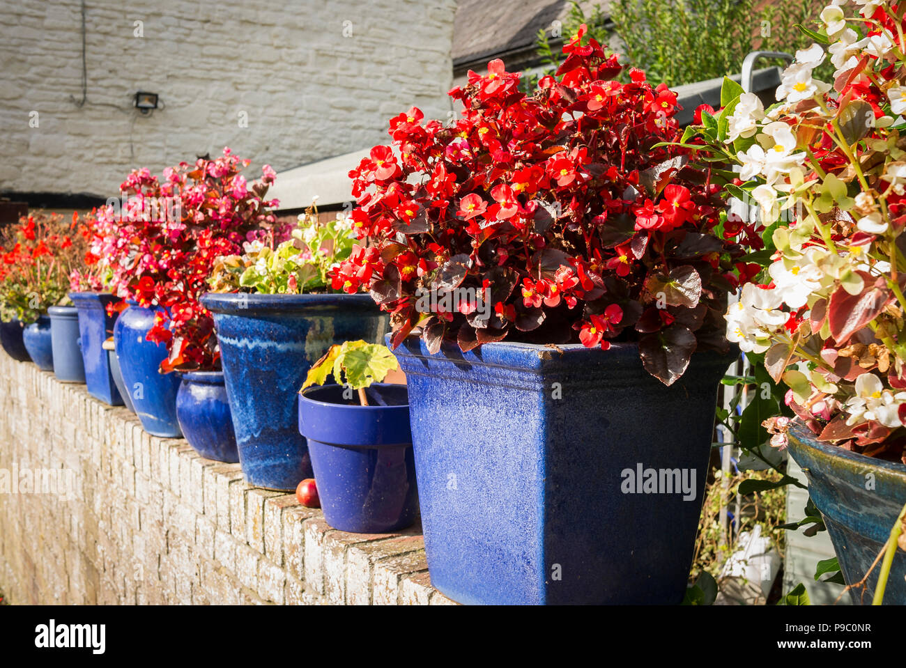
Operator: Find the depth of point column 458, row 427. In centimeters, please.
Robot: approx. 109.9 cm
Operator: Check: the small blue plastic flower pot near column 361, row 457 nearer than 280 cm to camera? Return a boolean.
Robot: true
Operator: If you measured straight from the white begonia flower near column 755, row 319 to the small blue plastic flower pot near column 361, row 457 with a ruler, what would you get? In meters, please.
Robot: approx. 0.599 m
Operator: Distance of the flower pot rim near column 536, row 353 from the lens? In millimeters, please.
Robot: approx. 1005 mm
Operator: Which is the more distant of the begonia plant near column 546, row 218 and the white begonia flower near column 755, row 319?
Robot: the begonia plant
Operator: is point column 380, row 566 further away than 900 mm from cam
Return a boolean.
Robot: true
